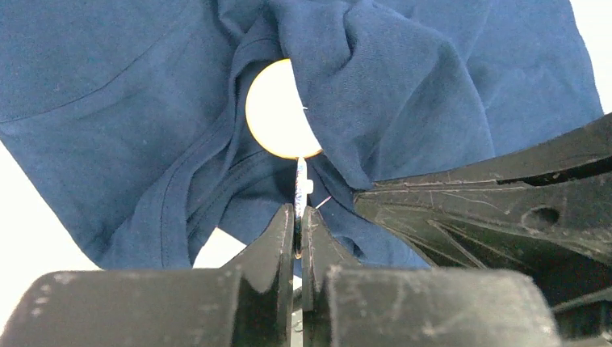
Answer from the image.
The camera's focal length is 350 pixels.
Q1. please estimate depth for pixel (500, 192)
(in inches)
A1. 4.7

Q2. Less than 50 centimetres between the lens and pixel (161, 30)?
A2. Yes.

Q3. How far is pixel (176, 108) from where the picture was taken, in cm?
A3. 22.1

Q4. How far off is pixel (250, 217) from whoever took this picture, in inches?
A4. 9.1

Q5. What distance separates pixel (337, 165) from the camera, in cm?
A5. 15.7

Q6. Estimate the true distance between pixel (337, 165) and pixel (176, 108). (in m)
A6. 0.122

